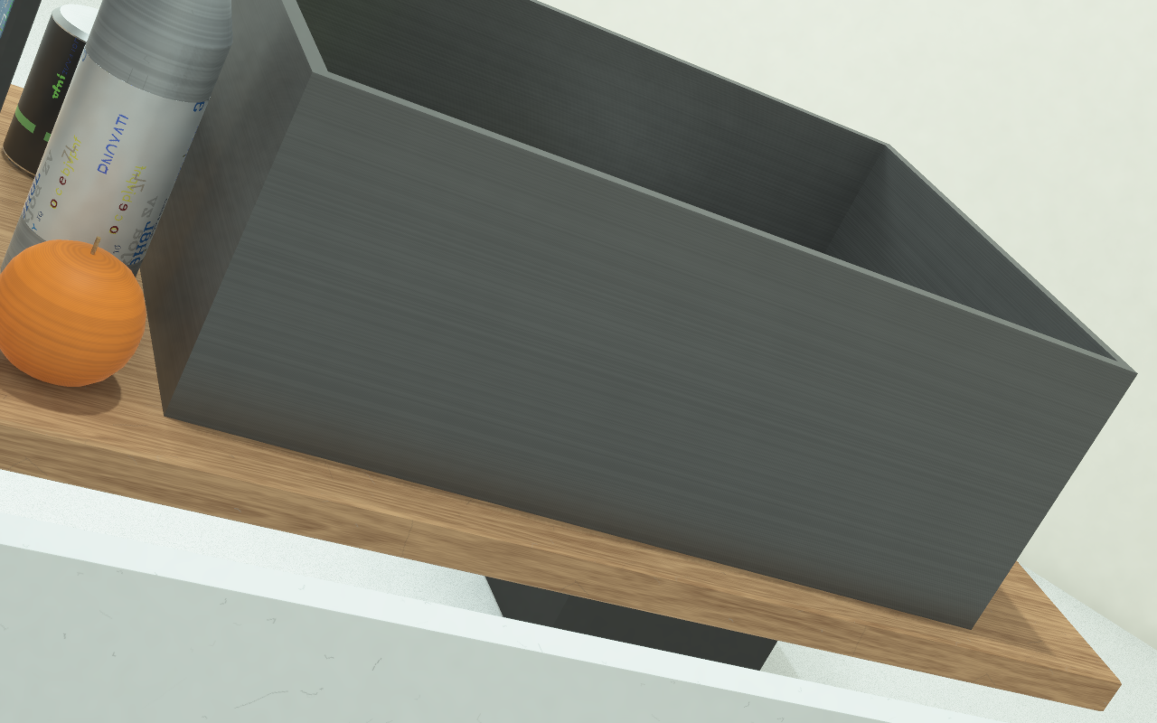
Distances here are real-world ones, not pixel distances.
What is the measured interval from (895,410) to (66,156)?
1.765ft

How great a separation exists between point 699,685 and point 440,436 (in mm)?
349

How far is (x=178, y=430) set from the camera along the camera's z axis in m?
1.018

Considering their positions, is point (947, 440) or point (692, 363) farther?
point (947, 440)

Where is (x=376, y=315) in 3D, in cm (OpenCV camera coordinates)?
(-11.5, -2.6, 103.1)

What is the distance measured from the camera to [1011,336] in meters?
1.167

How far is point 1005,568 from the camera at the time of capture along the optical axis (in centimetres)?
126.7

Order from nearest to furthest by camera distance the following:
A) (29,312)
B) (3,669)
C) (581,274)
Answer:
(3,669) → (29,312) → (581,274)

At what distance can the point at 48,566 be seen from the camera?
25.35 inches

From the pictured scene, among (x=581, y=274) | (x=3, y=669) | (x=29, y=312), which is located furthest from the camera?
(x=581, y=274)

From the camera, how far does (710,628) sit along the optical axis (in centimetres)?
285.6

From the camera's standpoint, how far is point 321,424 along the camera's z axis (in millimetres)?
1056

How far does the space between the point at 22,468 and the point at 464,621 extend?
341 millimetres

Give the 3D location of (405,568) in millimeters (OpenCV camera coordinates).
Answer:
(-277, 331, 2897)

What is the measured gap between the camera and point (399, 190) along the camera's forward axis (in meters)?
0.997

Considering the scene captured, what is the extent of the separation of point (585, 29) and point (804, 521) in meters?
0.444

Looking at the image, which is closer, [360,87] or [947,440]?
[360,87]

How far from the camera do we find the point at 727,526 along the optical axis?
1179mm

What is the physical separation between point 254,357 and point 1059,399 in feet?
1.760

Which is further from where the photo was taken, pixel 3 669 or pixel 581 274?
pixel 581 274

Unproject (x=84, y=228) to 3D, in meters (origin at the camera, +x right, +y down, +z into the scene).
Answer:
(-0.288, -0.078, 1.052)

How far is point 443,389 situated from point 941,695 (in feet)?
8.270

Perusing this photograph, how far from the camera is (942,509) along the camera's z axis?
122.3cm
